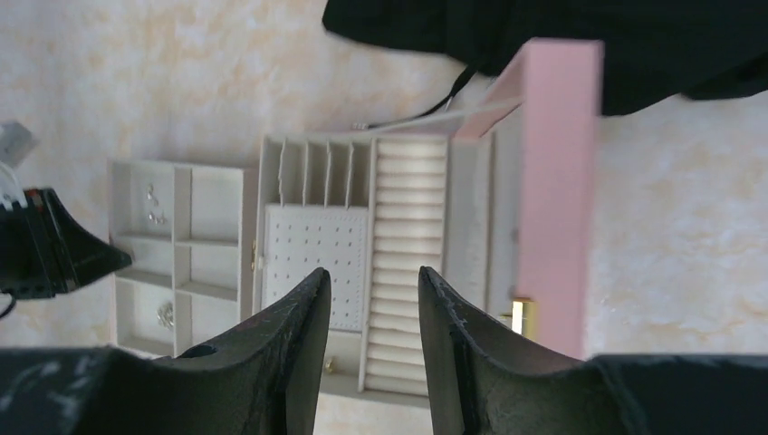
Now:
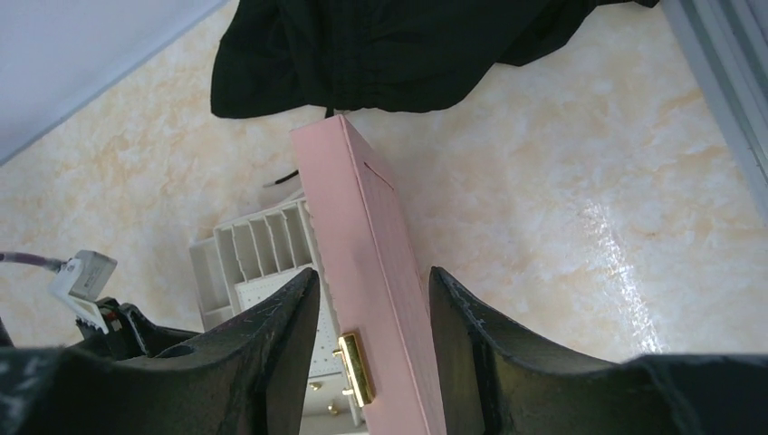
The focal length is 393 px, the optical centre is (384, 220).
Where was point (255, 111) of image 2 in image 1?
[373, 39]
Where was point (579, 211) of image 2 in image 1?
[691, 267]
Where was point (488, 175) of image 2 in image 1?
[611, 200]
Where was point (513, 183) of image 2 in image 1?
[634, 216]
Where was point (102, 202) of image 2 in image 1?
[138, 76]
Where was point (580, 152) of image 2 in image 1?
[715, 209]
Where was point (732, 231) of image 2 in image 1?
out of view
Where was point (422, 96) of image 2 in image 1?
hidden
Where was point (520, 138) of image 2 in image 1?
[659, 173]
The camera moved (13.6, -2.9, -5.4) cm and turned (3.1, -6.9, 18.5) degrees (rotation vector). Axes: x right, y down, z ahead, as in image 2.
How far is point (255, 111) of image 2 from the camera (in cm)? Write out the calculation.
Match in image 1: (373, 39)
Lens distortion: small
Corrected for the turn = (373, 39) rotated by (-3.1, 6.9, -18.5) degrees = (367, 70)
Shift in x = 367 - 255 = 112 px
Pixels from centre = 367 - 384 = -17 px
Depth = (focal length * move right - pixels from centre * move ahead) / shift = (393 * 13.6 - (-17) * (-5.4)) / 112 = (5344.8 - 91.8) / 112 = 5253 / 112 = 46.9 cm
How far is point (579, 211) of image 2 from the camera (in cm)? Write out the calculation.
Match in image 1: (691, 267)
Lens distortion: small
Corrected for the turn = (691, 267) rotated by (-3.1, 6.9, -18.5) degrees = (778, 175)
Shift in x = 778 - 579 = 199 px
Pixels from centre = 778 - 384 = 394 px
Depth = (focal length * move right - pixels from centre * move ahead) / shift = (393 * 13.6 - 394 * (-5.4)) / 199 = (5344.8 - (-2127.6)) / 199 = 7472.4 / 199 = 37.5 cm
